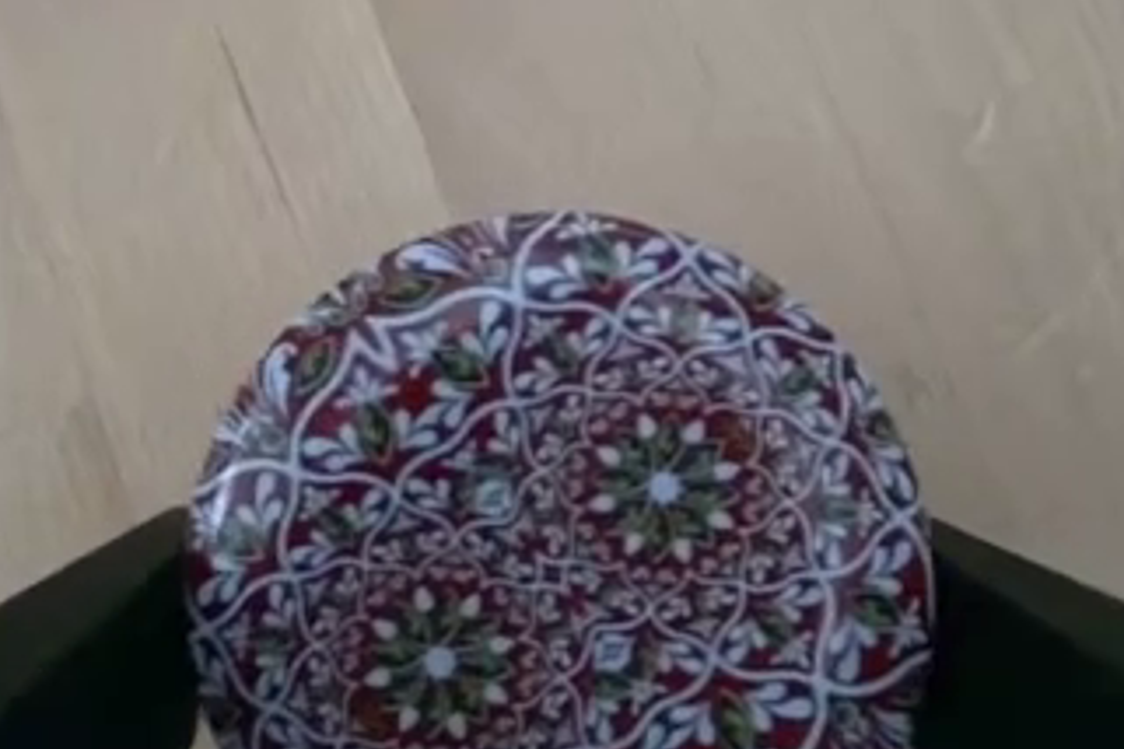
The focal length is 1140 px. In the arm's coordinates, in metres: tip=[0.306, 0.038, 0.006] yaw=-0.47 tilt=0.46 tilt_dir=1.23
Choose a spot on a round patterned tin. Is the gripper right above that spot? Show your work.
Round patterned tin: at (558, 589)
Going straight down, the gripper lands at: (559, 561)
Gap right in the image ~ -0.001 m
Gap up in the image ~ 0.000 m
Image right, in the arm's axes = (cos(yaw), sin(yaw)) = (cos(-0.47), sin(-0.47)) = (0.892, -0.453)
Image up, in the arm's axes = (-sin(yaw), cos(yaw)) = (0.453, 0.892)
Move = gap right * image right + gap up * image up = -0.001 * (0.892, -0.453) + 0.000 * (0.453, 0.892) = (-0.001, 0.000) m
New position = tip + move = (0.306, 0.038) + (-0.001, 0.000) = (0.305, 0.038) m
Length of the move = sqrt((-0.001)**2 + 0.000**2) = 0.001 m
Lined up (within 0.02 m)? 0.001 < 0.02, so yes
